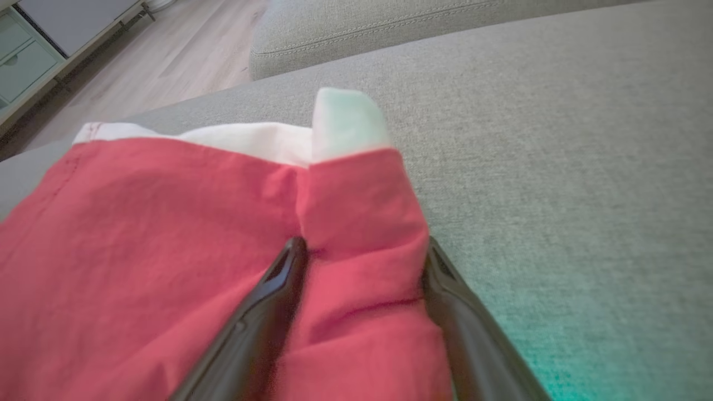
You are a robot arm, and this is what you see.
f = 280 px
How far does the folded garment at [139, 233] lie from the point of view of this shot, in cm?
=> 8.9
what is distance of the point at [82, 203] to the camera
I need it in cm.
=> 8.9
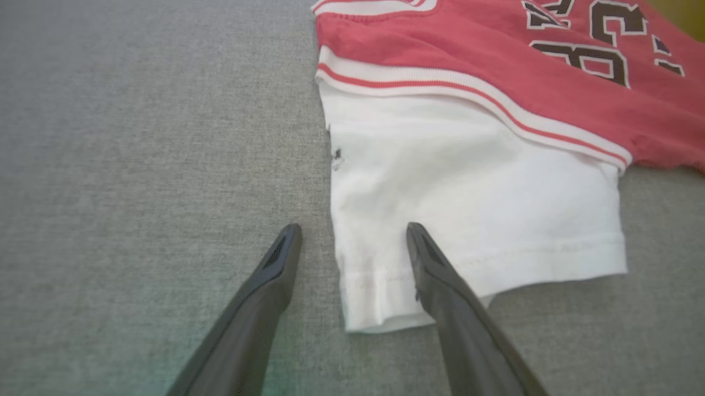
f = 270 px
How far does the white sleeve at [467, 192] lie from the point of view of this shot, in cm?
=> 11.5
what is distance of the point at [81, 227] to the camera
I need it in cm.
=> 8.9
